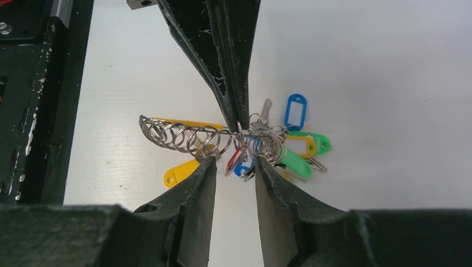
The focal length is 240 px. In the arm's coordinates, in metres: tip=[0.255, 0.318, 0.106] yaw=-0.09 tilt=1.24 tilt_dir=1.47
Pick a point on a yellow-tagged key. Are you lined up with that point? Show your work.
Yellow-tagged key: pixel (300, 144)
Where the gripper would land if it went straight down: (233, 184)
Offset right in the image: about 0.071 m
Offset up in the image: about 0.041 m
Image right, in the arm's axes = (cos(yaw), sin(yaw)) = (cos(-0.09), sin(-0.09)) = (0.996, -0.090)
Image up, in the arm's axes = (-sin(yaw), cos(yaw)) = (0.090, 0.996)
Move = offset right * image right + offset up * image up = 0.071 * (0.996, -0.090) + 0.041 * (0.090, 0.996) = (0.074, 0.034) m
Goal = tip + move = (0.255, 0.318) + (0.074, 0.034) = (0.329, 0.352) m
Length of the move = sqrt(0.074^2 + 0.034^2) = 0.081 m
Lined up (within 0.02 m)? 0.081 >= 0.02, so no
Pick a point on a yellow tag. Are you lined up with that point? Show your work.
Yellow tag: pixel (181, 172)
Where the gripper would land if it went straight down: (233, 184)
Offset right in the image: about -0.053 m
Offset up in the image: about 0.012 m
Image right, in the arm's axes = (cos(yaw), sin(yaw)) = (cos(-0.09), sin(-0.09)) = (0.996, -0.090)
Image up, in the arm's axes = (-sin(yaw), cos(yaw)) = (0.090, 0.996)
Move = offset right * image right + offset up * image up = -0.053 * (0.996, -0.090) + 0.012 * (0.090, 0.996) = (-0.052, 0.017) m
Goal = tip + move = (0.255, 0.318) + (-0.052, 0.017) = (0.203, 0.335) m
Length of the move = sqrt((-0.052)^2 + 0.017^2) = 0.055 m
Lined up (within 0.02 m)? 0.055 >= 0.02, so no
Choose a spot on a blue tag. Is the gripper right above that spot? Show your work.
Blue tag: pixel (295, 112)
Where the gripper would land if it went straight down: (233, 184)
Offset right in the image: about 0.071 m
Offset up in the image: about 0.082 m
Image right, in the arm's axes = (cos(yaw), sin(yaw)) = (cos(-0.09), sin(-0.09)) = (0.996, -0.090)
Image up, in the arm's axes = (-sin(yaw), cos(yaw)) = (0.090, 0.996)
Move = offset right * image right + offset up * image up = 0.071 * (0.996, -0.090) + 0.082 * (0.090, 0.996) = (0.078, 0.075) m
Goal = tip + move = (0.255, 0.318) + (0.078, 0.075) = (0.333, 0.393) m
Length of the move = sqrt(0.078^2 + 0.075^2) = 0.108 m
Lined up (within 0.02 m)? 0.108 >= 0.02, so no
